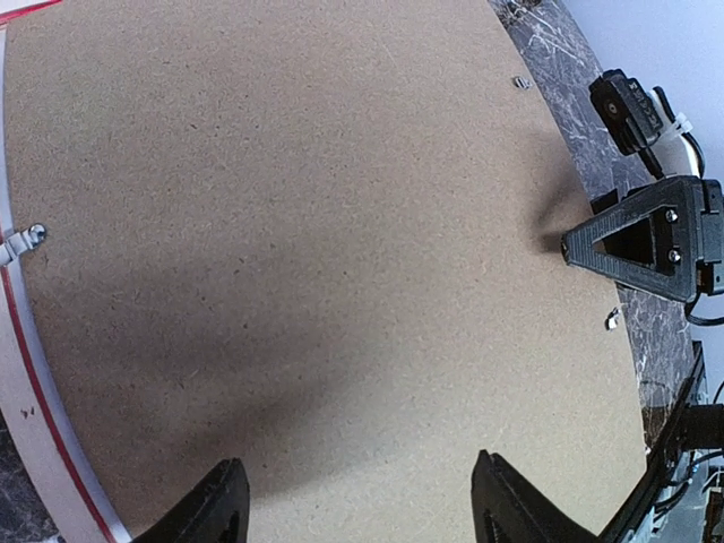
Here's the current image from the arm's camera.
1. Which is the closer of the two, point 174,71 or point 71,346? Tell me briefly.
Point 71,346, I think.
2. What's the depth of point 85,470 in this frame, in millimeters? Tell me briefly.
98 millimetres from the camera.
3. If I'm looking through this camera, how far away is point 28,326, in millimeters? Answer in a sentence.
It's about 101 millimetres away.
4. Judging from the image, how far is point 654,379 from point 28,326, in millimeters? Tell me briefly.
About 522 millimetres, straight-line.
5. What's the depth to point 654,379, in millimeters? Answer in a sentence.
I'd estimate 336 millimetres.
